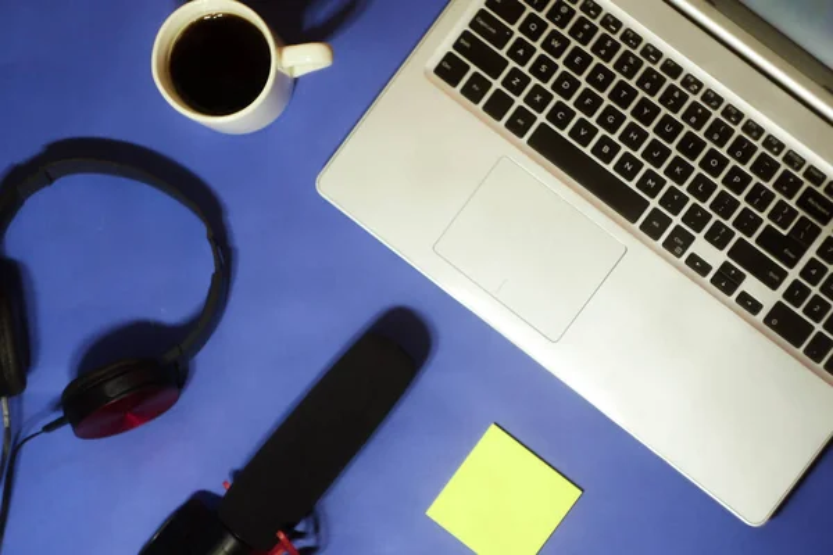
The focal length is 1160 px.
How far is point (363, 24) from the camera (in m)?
0.810
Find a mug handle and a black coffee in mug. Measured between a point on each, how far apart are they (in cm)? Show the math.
Mug handle: at (306, 58), depth ≈ 73.4 cm
Black coffee in mug: at (220, 64), depth ≈ 75.8 cm
Gap across the image ≈ 5.8 cm
Depth gap = 75.8 - 73.4 = 2.4 cm
Total distance = sqrt(gap across the image^2 + depth gap^2) = sqrt(5.8^2 + 2.4^2) = 6.3 cm
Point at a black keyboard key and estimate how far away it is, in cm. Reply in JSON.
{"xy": [589, 174], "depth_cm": 76.3}
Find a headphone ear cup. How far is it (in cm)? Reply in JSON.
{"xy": [120, 397], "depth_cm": 73.1}
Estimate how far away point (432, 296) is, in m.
0.798
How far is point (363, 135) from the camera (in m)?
0.771
